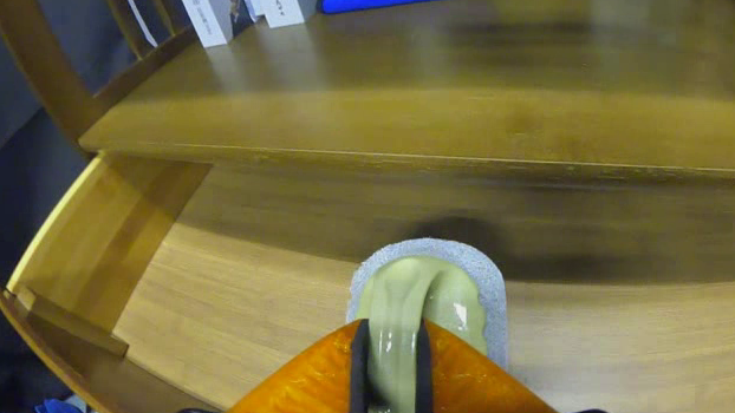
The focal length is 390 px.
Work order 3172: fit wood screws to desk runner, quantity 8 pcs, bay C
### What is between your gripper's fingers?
A glossy pale green object

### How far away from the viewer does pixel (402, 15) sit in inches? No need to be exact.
9 inches

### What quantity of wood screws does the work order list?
8 pcs

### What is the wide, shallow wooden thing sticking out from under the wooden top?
It is an open drawer.

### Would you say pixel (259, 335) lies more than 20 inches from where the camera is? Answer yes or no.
no

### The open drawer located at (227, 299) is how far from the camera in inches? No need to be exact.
10 inches

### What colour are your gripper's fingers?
Orange with black tips

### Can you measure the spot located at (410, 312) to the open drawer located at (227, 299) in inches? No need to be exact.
7 inches

